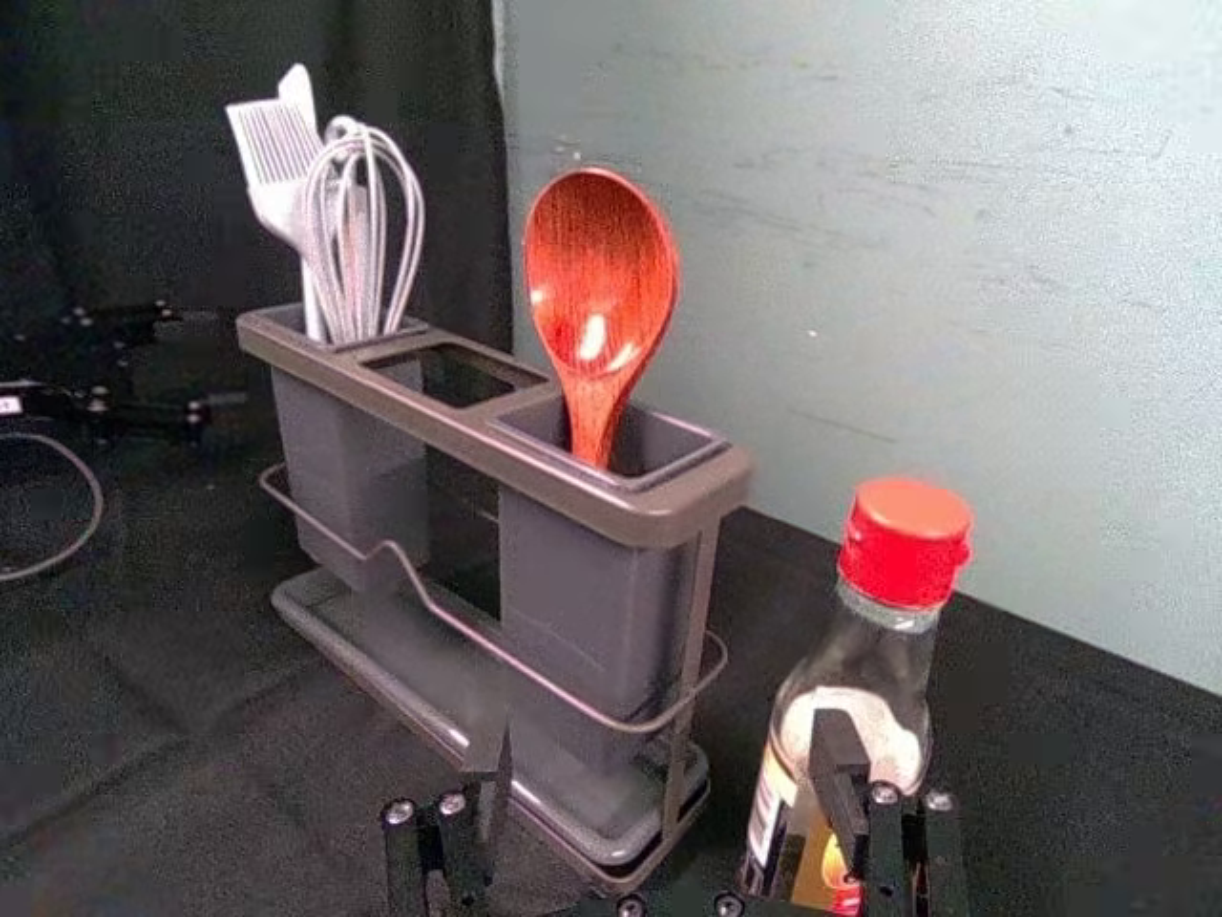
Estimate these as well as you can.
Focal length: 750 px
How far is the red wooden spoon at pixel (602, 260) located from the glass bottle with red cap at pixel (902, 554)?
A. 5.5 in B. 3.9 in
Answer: A.
